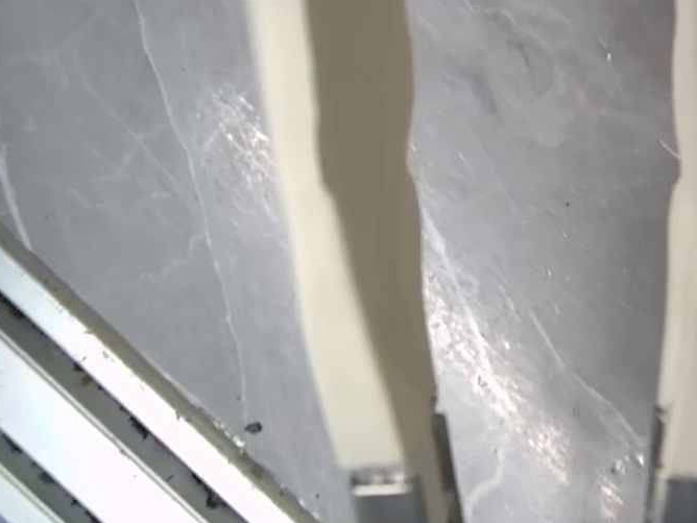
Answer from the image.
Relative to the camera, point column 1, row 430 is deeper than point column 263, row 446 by 3.0 cm.
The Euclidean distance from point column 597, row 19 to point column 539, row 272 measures 5.4 cm.
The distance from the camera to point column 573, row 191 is 15.4 cm.
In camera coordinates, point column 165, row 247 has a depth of 19.5 cm.
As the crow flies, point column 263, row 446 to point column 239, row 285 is 4.0 cm.
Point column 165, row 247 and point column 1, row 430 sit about 7.2 cm from each other.
